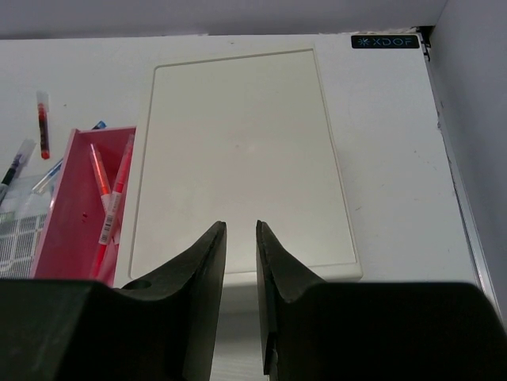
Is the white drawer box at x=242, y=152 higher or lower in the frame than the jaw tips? higher
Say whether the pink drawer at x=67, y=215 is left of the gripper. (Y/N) Y
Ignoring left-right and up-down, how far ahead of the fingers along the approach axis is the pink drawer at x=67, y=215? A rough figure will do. 71 mm
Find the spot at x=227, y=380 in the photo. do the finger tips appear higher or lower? higher
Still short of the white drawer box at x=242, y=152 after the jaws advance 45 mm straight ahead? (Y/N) Y
